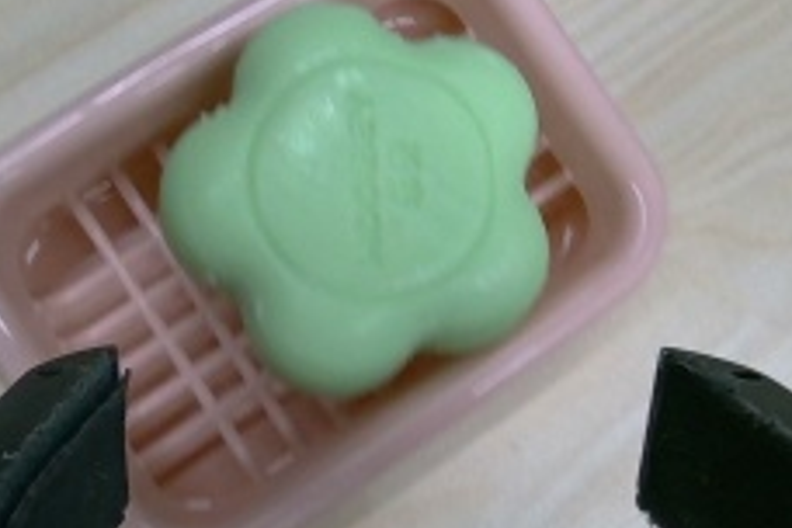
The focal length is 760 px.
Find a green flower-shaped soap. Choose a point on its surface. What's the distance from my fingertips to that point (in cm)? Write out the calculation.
Where the fingertips would meet: pixel (384, 397), depth ≈ 11.4 cm
Green flower-shaped soap: pixel (359, 192), depth ≈ 11.6 cm
Forward = object depth - fingertip depth = 11.6 - 11.4 = 0.2 cm
Right of the fingertips ≈ -0.4 cm
Down from the fingertips ≈ -3.1 cm
Distance = sqrt(forward^2 + right^2 + down^2) = sqrt(0.2^2 + (-0.4)^2 + (-3.1)^2) = 3.1 cm
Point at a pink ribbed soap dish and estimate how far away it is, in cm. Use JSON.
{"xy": [606, 140], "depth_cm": 14.5}
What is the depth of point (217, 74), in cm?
14.1
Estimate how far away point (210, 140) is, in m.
0.118
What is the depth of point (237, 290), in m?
0.120
